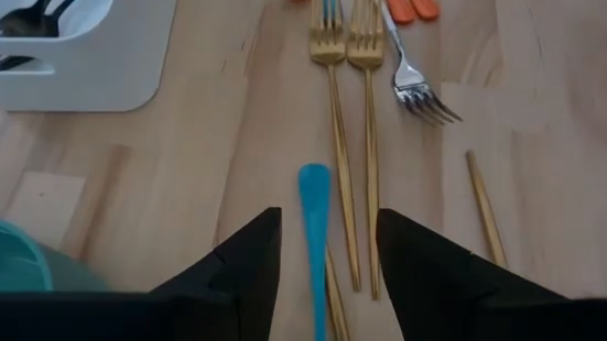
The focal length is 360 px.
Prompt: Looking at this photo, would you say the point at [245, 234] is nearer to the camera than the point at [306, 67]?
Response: yep

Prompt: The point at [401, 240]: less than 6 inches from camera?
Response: yep

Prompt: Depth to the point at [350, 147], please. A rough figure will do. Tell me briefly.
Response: About 9 inches.

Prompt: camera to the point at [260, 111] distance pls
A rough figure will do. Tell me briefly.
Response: About 10 inches.

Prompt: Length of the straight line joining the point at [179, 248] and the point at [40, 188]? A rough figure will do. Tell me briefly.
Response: 4 inches or so.

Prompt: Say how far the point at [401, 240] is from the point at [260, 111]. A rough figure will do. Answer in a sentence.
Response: My estimate is 7 inches.

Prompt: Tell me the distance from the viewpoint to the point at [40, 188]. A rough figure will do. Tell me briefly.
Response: 9 inches or so.

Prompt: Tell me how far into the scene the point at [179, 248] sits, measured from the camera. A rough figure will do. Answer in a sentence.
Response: The point at [179, 248] sits about 8 inches away.

